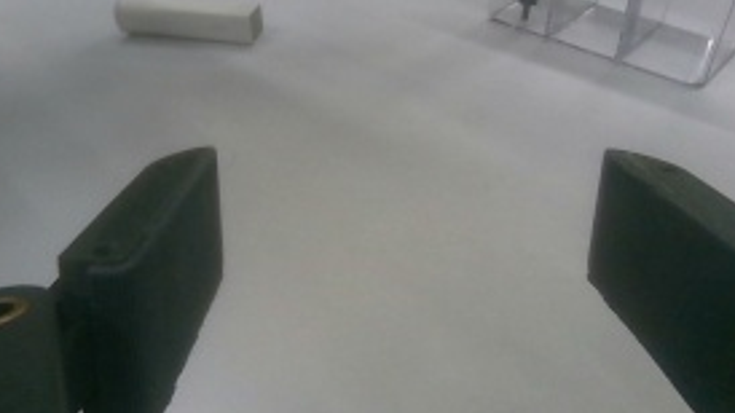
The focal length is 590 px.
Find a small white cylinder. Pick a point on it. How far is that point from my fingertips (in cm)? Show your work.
Where the fingertips would meet: at (399, 179), depth ≈ 11.2 cm
Small white cylinder: at (189, 20), depth ≈ 34.8 cm
Ahead = object depth − fingertip depth = 34.8 − 11.2 = 23.6 cm
Right of the fingertips ≈ -10.7 cm
Down from the fingertips ≈ -8.1 cm
Distance = √(ahead² + right² + down²) = √(23.6² + (-10.7)² + (-8.1)²) = 27.1 cm
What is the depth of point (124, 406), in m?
0.07
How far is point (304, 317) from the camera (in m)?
0.20
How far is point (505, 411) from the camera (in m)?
0.17
